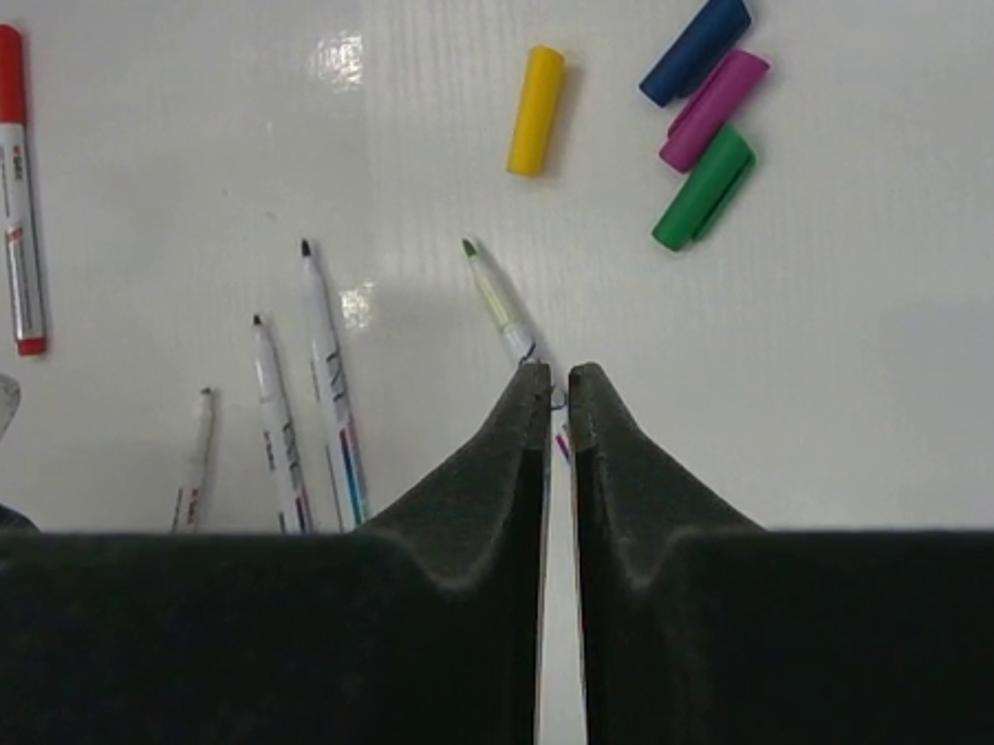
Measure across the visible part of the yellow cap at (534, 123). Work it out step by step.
True size ≈ 4.1 cm
Edge pixels: (524, 175), (549, 50)
Apparent size = √((549 - 524)² + (175 - 50)²) = 127 px
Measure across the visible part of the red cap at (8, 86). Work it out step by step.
True size ≈ 4.2 cm
Edge pixels: (2, 24), (13, 123)
Apparent size = √((13 - 2)² + (123 - 24)²) = 100 px
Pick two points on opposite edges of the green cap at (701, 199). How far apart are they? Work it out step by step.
True size ≈ 4.0 cm
Edge pixels: (669, 248), (742, 138)
Apparent size = √((742 - 669)² + (248 - 138)²) = 132 px
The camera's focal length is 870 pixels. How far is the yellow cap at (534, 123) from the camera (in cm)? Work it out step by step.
Depth = focal length · true size / apparent size = 870 · 4.1 / 127 = 28.1 cm
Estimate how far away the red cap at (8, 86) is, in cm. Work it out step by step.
Depth = focal length · true size / apparent size = 870 · 4.2 / 100 = 36.5 cm
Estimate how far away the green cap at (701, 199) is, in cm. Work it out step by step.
Depth = focal length · true size / apparent size = 870 · 4.0 / 132 = 26.4 cm
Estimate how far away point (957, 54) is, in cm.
24.8
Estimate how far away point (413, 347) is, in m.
0.311
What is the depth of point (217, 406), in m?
0.341
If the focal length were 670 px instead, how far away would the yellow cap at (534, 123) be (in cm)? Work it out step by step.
Depth = focal length · true size / apparent size = 670 · 4.1 / 127 = 21.6 cm
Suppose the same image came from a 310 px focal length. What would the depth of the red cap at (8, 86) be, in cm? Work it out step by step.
Depth = focal length · true size / apparent size = 310 · 4.2 / 100 = 13.0 cm
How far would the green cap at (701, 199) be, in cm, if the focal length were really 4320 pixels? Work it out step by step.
Depth = focal length · true size / apparent size = 4320 · 4.0 / 132 = 130.9 cm
